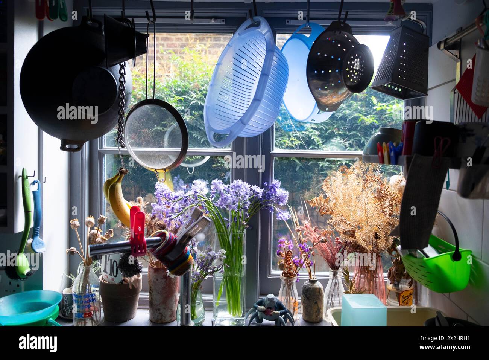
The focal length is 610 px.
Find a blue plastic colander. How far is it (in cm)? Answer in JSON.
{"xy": [246, 84], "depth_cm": 145.2}
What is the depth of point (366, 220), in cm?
156.8
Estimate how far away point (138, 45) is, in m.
1.305
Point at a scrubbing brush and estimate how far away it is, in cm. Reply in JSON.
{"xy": [20, 255], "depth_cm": 151.8}
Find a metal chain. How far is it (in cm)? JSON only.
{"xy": [121, 109], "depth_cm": 130.9}
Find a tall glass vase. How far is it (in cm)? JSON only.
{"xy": [230, 280], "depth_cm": 162.5}
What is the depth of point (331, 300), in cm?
163.9
